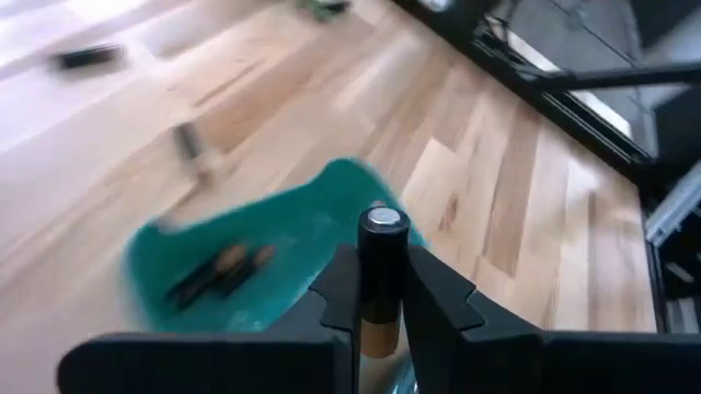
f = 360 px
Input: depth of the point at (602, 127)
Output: 53.6cm
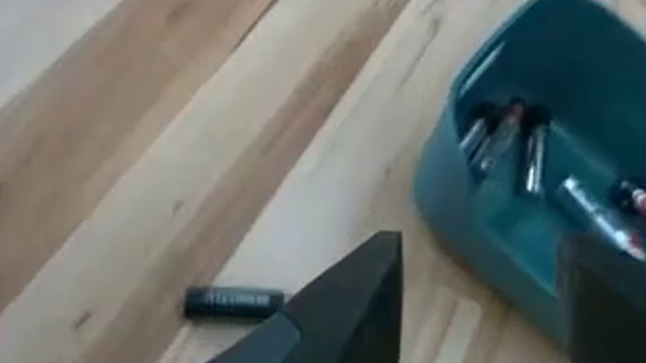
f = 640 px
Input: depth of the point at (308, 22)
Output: 27.0cm
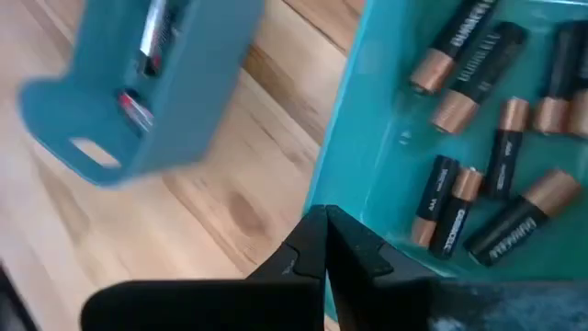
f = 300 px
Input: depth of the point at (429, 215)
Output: 13.2cm
